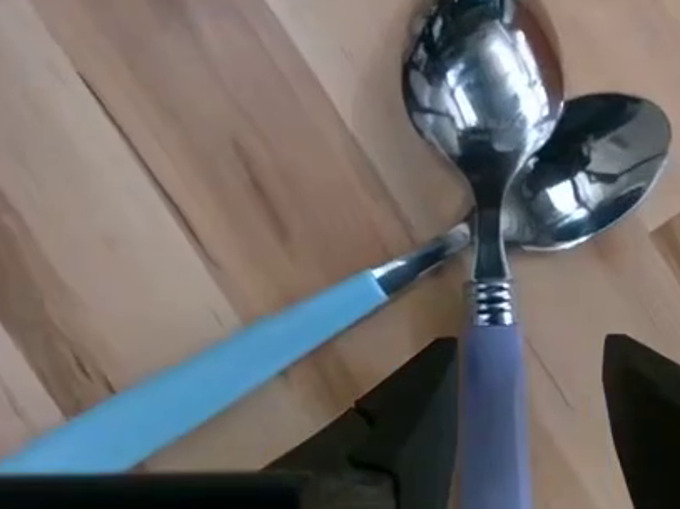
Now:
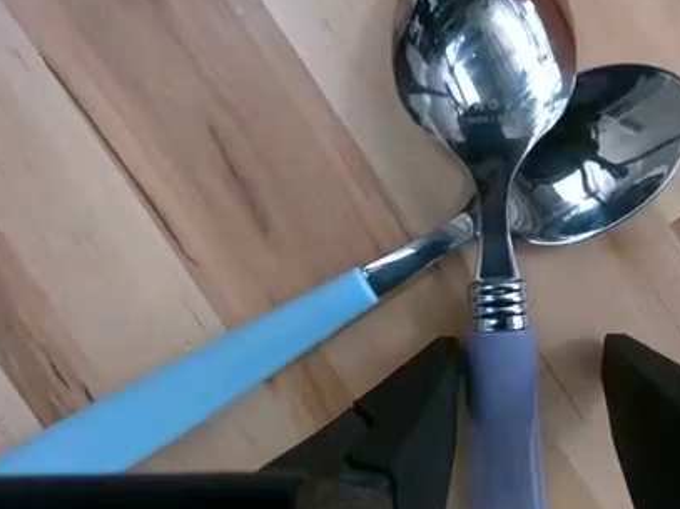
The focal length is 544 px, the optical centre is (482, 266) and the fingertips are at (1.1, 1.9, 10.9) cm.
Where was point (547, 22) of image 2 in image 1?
[536, 52]
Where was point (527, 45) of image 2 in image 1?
[518, 72]
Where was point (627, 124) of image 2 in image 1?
[615, 141]
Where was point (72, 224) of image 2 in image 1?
[102, 228]
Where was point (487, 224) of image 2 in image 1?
[482, 229]
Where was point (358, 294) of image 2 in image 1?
[369, 292]
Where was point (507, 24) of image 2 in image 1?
[501, 52]
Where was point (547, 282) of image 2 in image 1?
[539, 285]
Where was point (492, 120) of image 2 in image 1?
[487, 138]
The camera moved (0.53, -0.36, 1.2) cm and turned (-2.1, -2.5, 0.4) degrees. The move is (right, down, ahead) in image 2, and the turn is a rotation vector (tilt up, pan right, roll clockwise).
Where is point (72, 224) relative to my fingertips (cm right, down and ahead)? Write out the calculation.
In image 1: (102, 228)
Lens distortion: small
With the camera's turn undone = (102, 228) rotated by (2.1, 2.5, -0.4) degrees = (135, 212)
Parallax in x = 135 - 72 = 63 px
Pixels from centre = 135 - 482 = -347 px
Depth = (focal length × move right - pixels from centre × move ahead) / parallax = (544 × 0.53 - (-347) × 1.2) / 63 = (288.32 - (-416.4)) / 63 = 704.72 / 63 = 11.2 cm
Right of the camera ≈ -8.6 cm
Down from the camera ≈ -0.9 cm
From the fingertips = (right, down, depth) - fingertips = (-8.6, -0.9, 11.2) - (1.1, 1.9, 10.9) = (-9.7, -2.8, 0.3) cm
Between the fingers? no
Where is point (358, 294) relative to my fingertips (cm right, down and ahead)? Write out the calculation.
In image 1: (369, 292)
Lens distortion: small
With the camera's turn undone = (369, 292) rotated by (2.1, 2.5, -0.4) degrees = (394, 273)
Parallax in x = 394 - 358 = 36 px
Pixels from centre = 394 - 482 = -88 px
Depth = (focal length × move right - pixels from centre × move ahead) / parallax = (544 × 0.53 - (-88) × 1.2) / 36 = (288.32 - (-105.6)) / 36 = 393.92 / 36 = 10.9 cm
Right of the camera = (x - centre x) × depth / focal length = (358 - 482) × 10.9 / 544 = -2.5 cm
Down from the camera = (y - centre y) × depth / focal length = (294 - 266) × 10.9 / 544 = 0.6 cm
From the fingertips = (right, down, depth) - fingertips = (-2.5, 0.6, 10.9) - (1.1, 1.9, 10.9) = (-3.6, -1.3, 0.0) cm
Between the fingers? maybe
